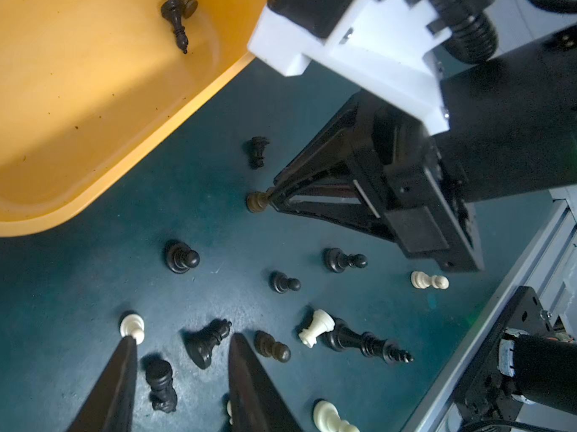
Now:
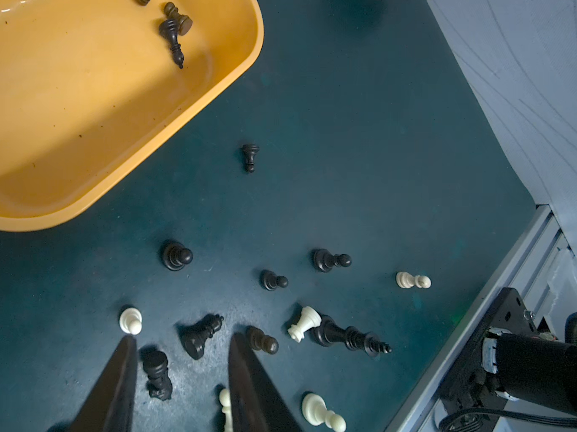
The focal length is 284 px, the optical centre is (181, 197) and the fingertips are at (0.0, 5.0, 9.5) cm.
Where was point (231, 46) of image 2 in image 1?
[240, 28]
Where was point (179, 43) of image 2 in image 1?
[183, 25]
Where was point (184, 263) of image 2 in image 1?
[189, 266]
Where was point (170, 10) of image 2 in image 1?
out of view
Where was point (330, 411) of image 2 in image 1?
[344, 421]
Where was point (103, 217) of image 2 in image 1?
[102, 216]
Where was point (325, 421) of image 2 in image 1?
[338, 431]
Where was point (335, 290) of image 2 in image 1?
[348, 291]
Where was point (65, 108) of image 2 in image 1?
[59, 97]
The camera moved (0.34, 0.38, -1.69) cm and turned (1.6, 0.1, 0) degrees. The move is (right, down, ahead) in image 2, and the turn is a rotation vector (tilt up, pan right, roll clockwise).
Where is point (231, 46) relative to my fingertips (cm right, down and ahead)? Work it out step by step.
In image 1: (240, 28)
Lens distortion: small
Corrected for the turn = (240, 28) rotated by (-1.6, -0.1, 0) degrees = (239, 39)
Shift in x = 239 - 231 = 8 px, too small to triangulate
Depth ≈ 23.8 cm
Right of the camera ≈ 4.2 cm
Down from the camera ≈ -11.9 cm
From the fingertips = (right, down, depth) - fingertips = (4.2, -11.9, 23.8) - (0.0, 5.0, 9.5) = (4.2, -16.9, 14.3) cm
Between the fingers? no
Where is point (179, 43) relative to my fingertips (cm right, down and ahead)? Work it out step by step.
In image 1: (183, 25)
Lens distortion: small
Corrected for the turn = (183, 25) rotated by (-1.6, -0.1, 0) degrees = (182, 36)
Shift in y = 36 - 43 = -7 px, too small to triangulate
Depth ≈ 25.0 cm
Right of the camera ≈ -0.2 cm
Down from the camera ≈ -12.7 cm
From the fingertips = (right, down, depth) - fingertips = (-0.2, -12.7, 25.0) - (0.0, 5.0, 9.5) = (-0.2, -17.7, 15.5) cm
Between the fingers? no
